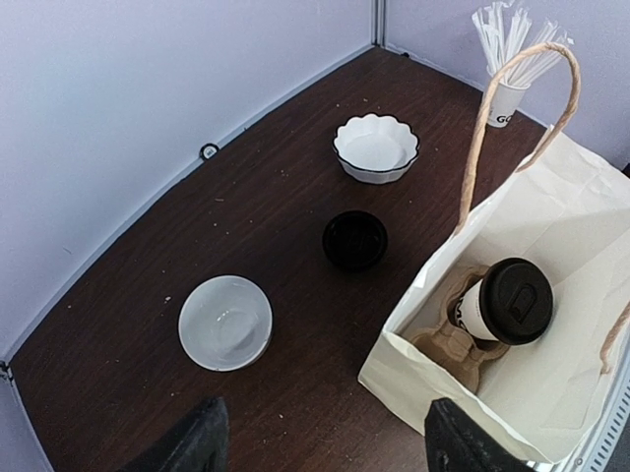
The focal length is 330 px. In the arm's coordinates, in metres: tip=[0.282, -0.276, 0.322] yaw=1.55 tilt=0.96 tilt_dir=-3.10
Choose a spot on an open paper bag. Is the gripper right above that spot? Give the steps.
Open paper bag: pixel (551, 237)
Where the gripper would land: (348, 422)
Offset right in the picture ≈ 0.209 m
Offset up in the picture ≈ 0.147 m
Picture right, in the arm's axes = (cos(yaw), sin(yaw)) = (cos(1.55), sin(1.55)) = (0.021, 1.000)
Picture up, in the arm's axes = (-sin(yaw), cos(yaw)) = (-1.000, 0.021)
Move = offset right × picture right + offset up × picture up = 0.209 × (0.021, 1.000) + 0.147 × (-1.000, 0.021) = (-0.143, 0.212) m
Goal = tip + move = (0.282, -0.276) + (-0.143, 0.212) = (0.139, -0.064) m
Distance to move = √((-0.143)² + 0.212²) = 0.256 m
Lined up (within 0.02 m)? 0.256 ≥ 0.02, so no
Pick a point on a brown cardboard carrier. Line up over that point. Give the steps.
Brown cardboard carrier: pixel (448, 344)
Where the gripper would land: (348, 422)
Offset right in the picture ≈ 0.116 m
Offset up in the picture ≈ 0.081 m
Picture right, in the arm's axes = (cos(yaw), sin(yaw)) = (cos(1.55), sin(1.55)) = (0.021, 1.000)
Picture up, in the arm's axes = (-sin(yaw), cos(yaw)) = (-1.000, 0.021)
Move = offset right × picture right + offset up × picture up = 0.116 × (0.021, 1.000) + 0.081 × (-1.000, 0.021) = (-0.079, 0.118) m
Goal = tip + move = (0.282, -0.276) + (-0.079, 0.118) = (0.203, -0.158) m
Distance to move = √((-0.079)² + 0.118²) = 0.142 m
Lined up before moving (within 0.02 m)? 0.142 ≥ 0.02, so no
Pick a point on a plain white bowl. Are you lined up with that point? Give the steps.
Plain white bowl: pixel (224, 321)
Where the gripper would land: (348, 422)
Offset right in the picture ≈ -0.157 m
Offset up in the picture ≈ 0.123 m
Picture right, in the arm's axes = (cos(yaw), sin(yaw)) = (cos(1.55), sin(1.55)) = (0.021, 1.000)
Picture up, in the arm's axes = (-sin(yaw), cos(yaw)) = (-1.000, 0.021)
Move = offset right × picture right + offset up × picture up = -0.157 × (0.021, 1.000) + 0.123 × (-1.000, 0.021) = (-0.126, -0.154) m
Goal = tip + move = (0.282, -0.276) + (-0.126, -0.154) = (0.156, -0.430) m
Distance to move = √((-0.126)² + (-0.154)²) = 0.199 m
Lined up (within 0.02 m)? 0.199 ≥ 0.02, so no
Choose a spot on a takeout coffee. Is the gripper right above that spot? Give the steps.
Takeout coffee: pixel (502, 306)
Where the gripper would land: (348, 422)
Offset right in the picture ≈ 0.150 m
Offset up in the picture ≈ 0.093 m
Picture right, in the arm's axes = (cos(yaw), sin(yaw)) = (cos(1.55), sin(1.55)) = (0.021, 1.000)
Picture up, in the arm's axes = (-sin(yaw), cos(yaw)) = (-1.000, 0.021)
Move = offset right × picture right + offset up × picture up = 0.150 × (0.021, 1.000) + 0.093 × (-1.000, 0.021) = (-0.090, 0.152) m
Goal = tip + move = (0.282, -0.276) + (-0.090, 0.152) = (0.192, -0.124) m
Distance to move = √((-0.090)² + 0.152²) = 0.177 m
Lined up (within 0.02 m)? 0.177 ≥ 0.02, so no
